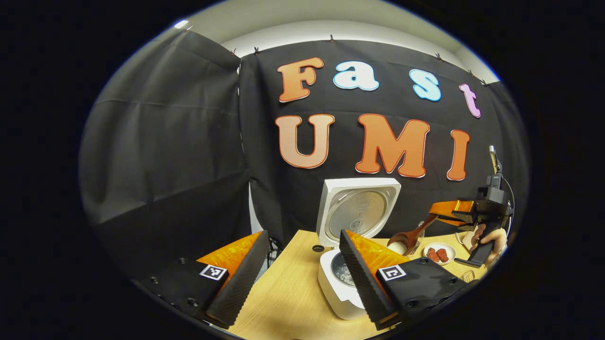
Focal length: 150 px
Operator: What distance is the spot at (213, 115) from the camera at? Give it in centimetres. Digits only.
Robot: 60.8
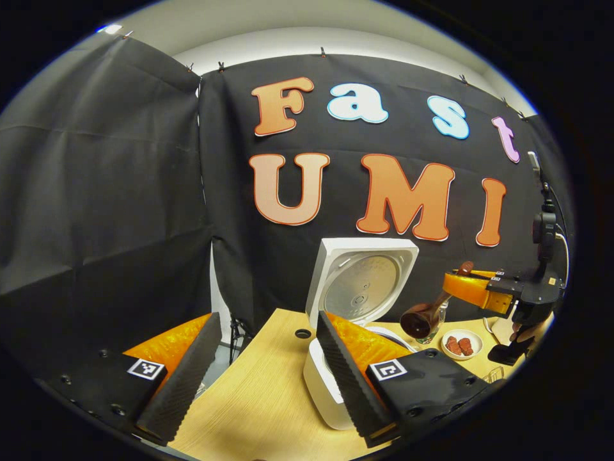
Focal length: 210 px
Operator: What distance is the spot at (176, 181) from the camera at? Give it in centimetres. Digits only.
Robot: 62.6
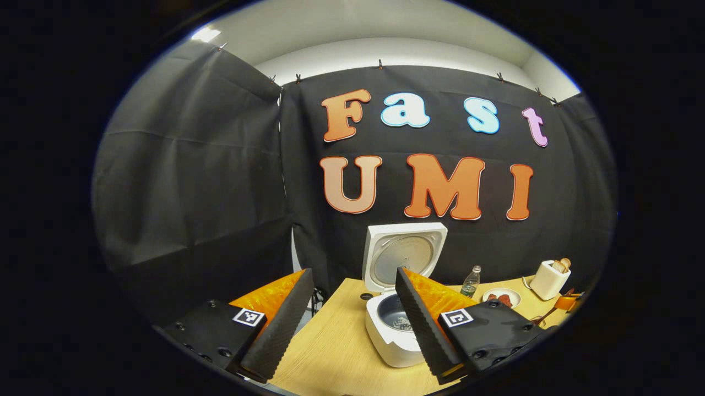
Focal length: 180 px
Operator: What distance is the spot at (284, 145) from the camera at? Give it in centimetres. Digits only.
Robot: 90.7
